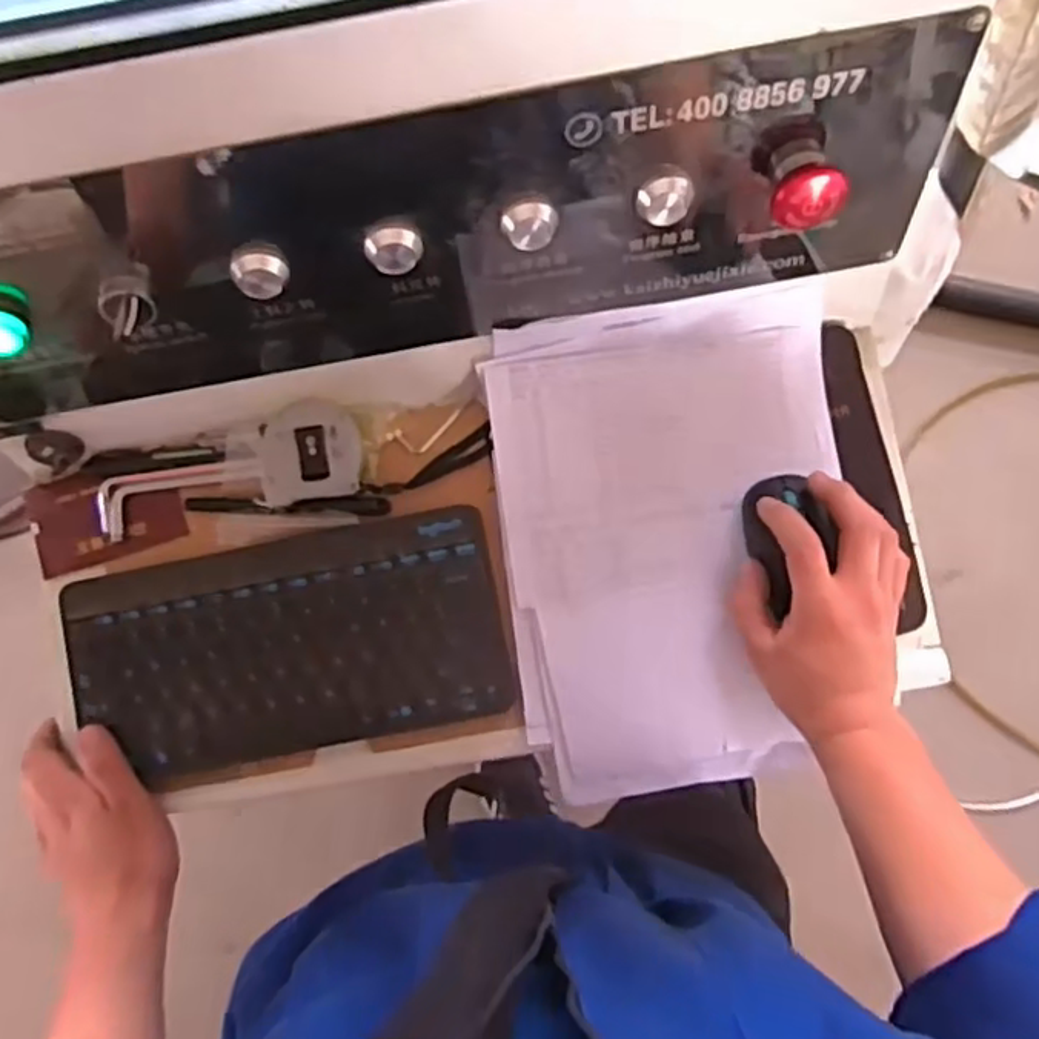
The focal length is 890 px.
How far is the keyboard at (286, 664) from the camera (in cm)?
58.8
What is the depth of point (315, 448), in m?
0.57
